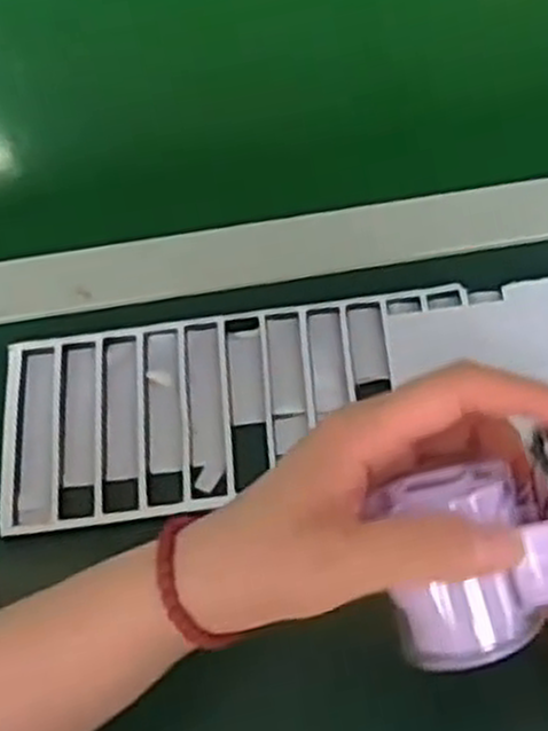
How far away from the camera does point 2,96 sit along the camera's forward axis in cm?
121.8

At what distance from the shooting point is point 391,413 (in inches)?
12.77

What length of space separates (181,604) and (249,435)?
7.33 inches

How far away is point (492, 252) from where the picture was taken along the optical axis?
530 millimetres

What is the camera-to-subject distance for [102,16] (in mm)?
1289

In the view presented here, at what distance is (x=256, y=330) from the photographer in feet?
1.731

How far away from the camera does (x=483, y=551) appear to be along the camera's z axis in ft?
0.947

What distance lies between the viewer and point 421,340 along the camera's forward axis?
51.3cm

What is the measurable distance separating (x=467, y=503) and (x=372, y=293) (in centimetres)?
23.1

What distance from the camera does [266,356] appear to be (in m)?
0.523

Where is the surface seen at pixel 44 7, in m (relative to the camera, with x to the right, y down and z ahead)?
(-0.307, -0.484, 1.236)

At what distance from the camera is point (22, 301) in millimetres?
556

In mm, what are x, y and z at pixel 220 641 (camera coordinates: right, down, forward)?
(-18, 97, 335)

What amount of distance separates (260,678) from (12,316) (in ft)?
0.876

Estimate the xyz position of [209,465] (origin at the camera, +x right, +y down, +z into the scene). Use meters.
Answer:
(-0.034, 0.054, 0.507)
